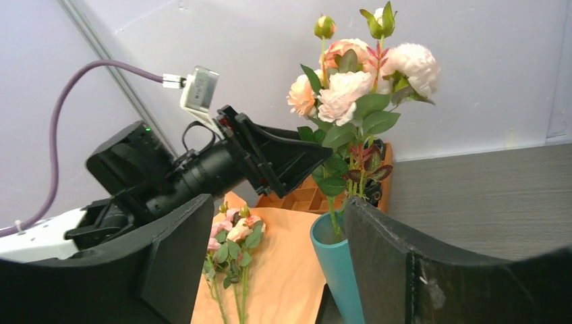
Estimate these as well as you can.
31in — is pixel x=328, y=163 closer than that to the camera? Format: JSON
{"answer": true}

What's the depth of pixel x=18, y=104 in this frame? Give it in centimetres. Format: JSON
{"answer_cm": 74.6}

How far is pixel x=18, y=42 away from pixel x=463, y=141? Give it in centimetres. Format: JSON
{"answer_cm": 117.5}

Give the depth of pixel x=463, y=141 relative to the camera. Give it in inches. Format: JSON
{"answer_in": 28.6}

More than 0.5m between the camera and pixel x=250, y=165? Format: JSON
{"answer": false}

